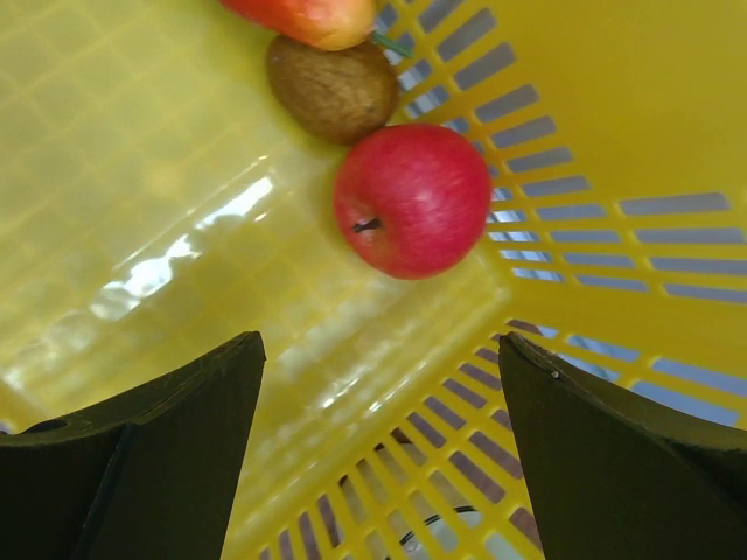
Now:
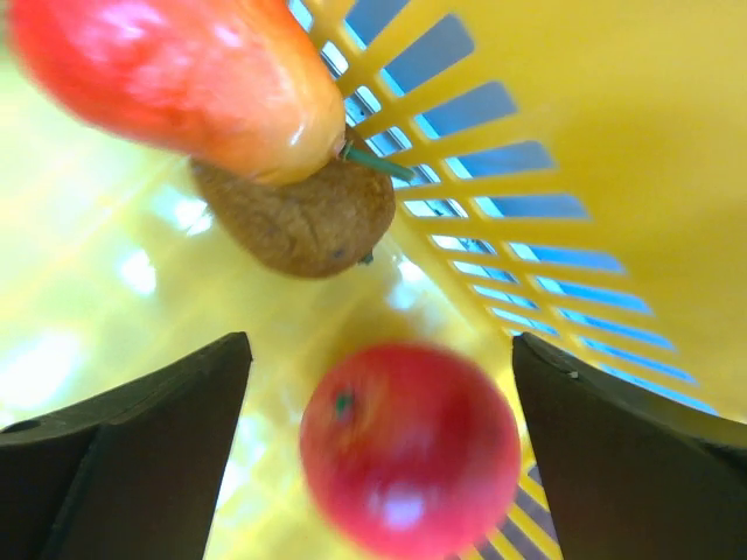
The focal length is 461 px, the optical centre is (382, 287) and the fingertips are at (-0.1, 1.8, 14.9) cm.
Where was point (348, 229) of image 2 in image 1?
[377, 92]
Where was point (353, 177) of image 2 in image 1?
[377, 61]
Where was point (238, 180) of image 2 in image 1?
[307, 59]
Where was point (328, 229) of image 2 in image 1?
[364, 91]
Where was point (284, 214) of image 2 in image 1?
[335, 83]
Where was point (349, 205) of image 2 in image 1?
[376, 77]
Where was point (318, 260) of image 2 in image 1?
[358, 115]
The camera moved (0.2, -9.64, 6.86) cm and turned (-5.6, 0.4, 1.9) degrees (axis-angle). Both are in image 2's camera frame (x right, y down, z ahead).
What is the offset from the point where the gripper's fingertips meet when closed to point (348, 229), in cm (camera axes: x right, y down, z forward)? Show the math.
Match in image 1: (377, 92)
Lens distortion: small
Without the rotation = (377, 92) rotated by (5.6, -0.4, -1.9) degrees = (366, 37)
Parallax in y = 37 - 229 = -192 px
Pixels from centre = 37 - 287 = -250 px
Depth = (focal length * move down - pixels from centre * move ahead) / parallax = (461 * (-9.64) - (-250) * 6.86) / (-192) = (-4444.04 - (-1715)) / (-192) = -2729.04 / (-192) = 14.2 cm
Right of the camera = (x - centre x) * depth / focal length = (348 - 382) * 14.2 / 461 = -1.0 cm
Down from the camera = (y - centre y) * depth / focal length = (229 - 287) * 14.2 / 461 = -1.8 cm
Offset = (right, down, depth) - fingertips = (-1.0, -1.8, 14.2) - (-0.1, 1.8, 14.9) = (-0.9, -3.6, -0.7) cm
Between the fingers? no
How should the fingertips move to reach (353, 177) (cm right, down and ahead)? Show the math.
Match in image 1: (377, 61)
Lens distortion: small
Without the rotation = (377, 61) rotated by (5.6, -0.4, -1.9) degrees = (365, 2)
Parallax in y = 2 - 177 = -175 px
Pixels from centre = 2 - 287 = -285 px
Depth = (focal length * move down - pixels from centre * move ahead) / parallax = (461 * (-9.64) - (-285) * 6.86) / (-175) = (-4444.04 - (-1955.1)) / (-175) = -2488.94 / (-175) = 14.2 cm
Right of the camera = (x - centre x) * depth / focal length = (353 - 382) * 14.2 / 461 = -0.9 cm
Down from the camera = (y - centre y) * depth / focal length = (177 - 287) * 14.2 / 461 = -3.4 cm
Offset = (right, down, depth) - fingertips = (-0.9, -3.4, 14.2) - (-0.1, 1.8, 14.9) = (-0.8, -5.2, -0.7) cm
Between the fingers? no
